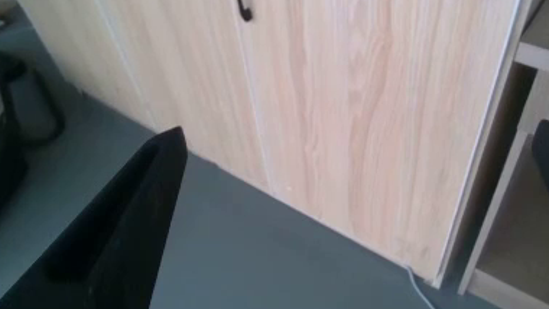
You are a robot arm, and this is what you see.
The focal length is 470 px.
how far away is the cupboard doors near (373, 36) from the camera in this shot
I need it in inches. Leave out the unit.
24.9
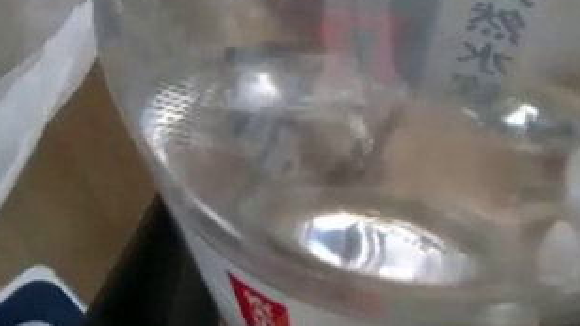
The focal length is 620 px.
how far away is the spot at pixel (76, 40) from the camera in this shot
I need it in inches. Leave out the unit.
13.5
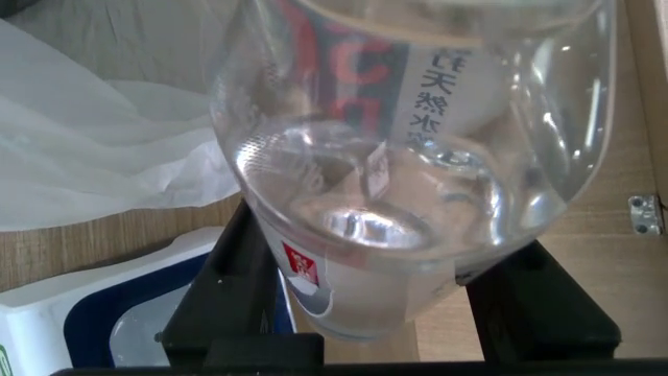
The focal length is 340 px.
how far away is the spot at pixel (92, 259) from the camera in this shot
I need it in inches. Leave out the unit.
6.7
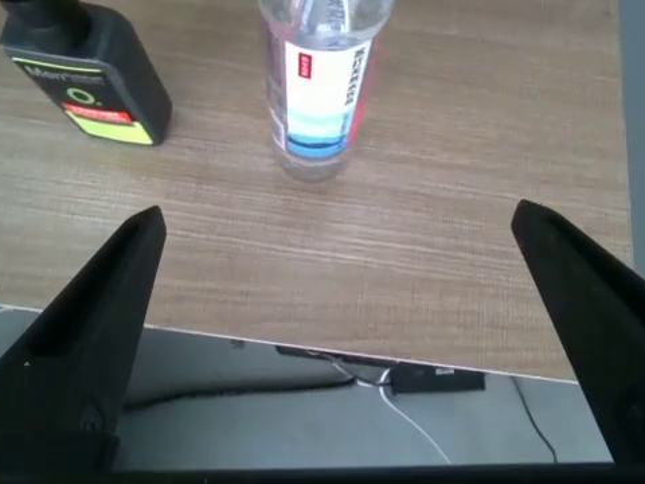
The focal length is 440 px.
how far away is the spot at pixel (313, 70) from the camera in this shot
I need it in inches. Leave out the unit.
8.2
